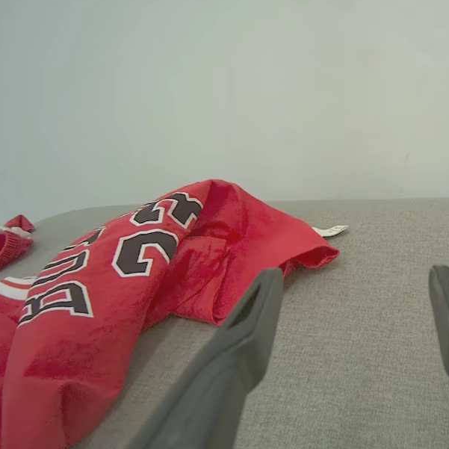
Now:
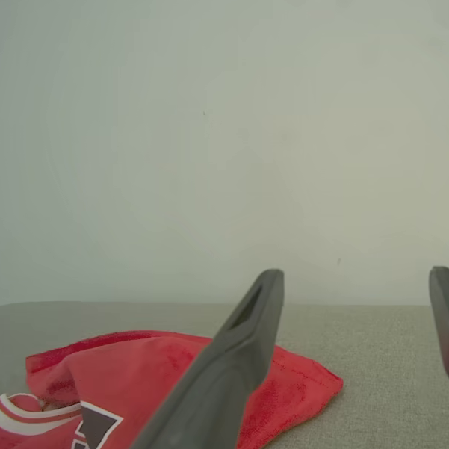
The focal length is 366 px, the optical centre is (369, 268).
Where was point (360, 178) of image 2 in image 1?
[438, 54]
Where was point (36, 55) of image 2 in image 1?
out of view
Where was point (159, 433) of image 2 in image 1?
on the gripper
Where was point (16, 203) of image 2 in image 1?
[70, 108]
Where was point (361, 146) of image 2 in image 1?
[442, 12]
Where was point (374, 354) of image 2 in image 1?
out of view
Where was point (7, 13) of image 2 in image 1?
out of view
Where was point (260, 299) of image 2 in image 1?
on the gripper
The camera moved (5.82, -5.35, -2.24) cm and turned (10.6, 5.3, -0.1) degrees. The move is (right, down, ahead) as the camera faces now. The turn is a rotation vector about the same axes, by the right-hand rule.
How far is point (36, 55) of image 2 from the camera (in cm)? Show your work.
In image 1: out of view, so can't triangulate
Estimated depth ≈ 56.4 cm
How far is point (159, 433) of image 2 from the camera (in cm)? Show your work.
In image 1: it moves with the camera, so can't triangulate
Estimated depth ≈ 6.0 cm
